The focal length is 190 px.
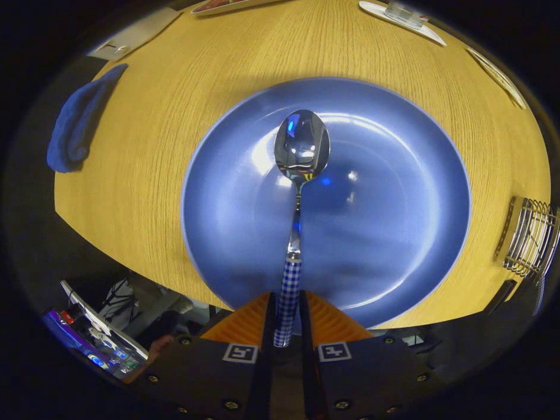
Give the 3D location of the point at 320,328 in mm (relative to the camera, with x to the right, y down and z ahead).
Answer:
(22, 74, 86)

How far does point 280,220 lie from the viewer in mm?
140

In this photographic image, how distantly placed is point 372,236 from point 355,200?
3.4 centimetres

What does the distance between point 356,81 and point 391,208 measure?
0.359ft

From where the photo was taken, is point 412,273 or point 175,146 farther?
point 175,146

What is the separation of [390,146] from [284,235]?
11.1 cm

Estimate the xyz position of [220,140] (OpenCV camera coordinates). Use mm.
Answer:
(-39, -53, 116)

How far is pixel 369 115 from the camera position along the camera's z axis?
115 mm

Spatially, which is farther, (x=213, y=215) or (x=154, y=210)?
(x=154, y=210)

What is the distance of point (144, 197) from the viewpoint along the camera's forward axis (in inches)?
6.26

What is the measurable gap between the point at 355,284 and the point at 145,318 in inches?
42.36

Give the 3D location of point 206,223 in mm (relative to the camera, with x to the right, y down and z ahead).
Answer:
(-53, 11, 132)

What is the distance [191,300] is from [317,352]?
137.8cm

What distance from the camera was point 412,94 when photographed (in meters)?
0.113

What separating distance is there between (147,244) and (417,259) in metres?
0.257

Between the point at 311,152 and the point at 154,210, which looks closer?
the point at 311,152

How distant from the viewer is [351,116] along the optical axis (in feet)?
0.389

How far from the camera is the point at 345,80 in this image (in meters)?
0.097

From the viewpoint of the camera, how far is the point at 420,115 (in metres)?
0.093

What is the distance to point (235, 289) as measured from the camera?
0.133 meters

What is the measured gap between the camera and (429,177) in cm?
11.6
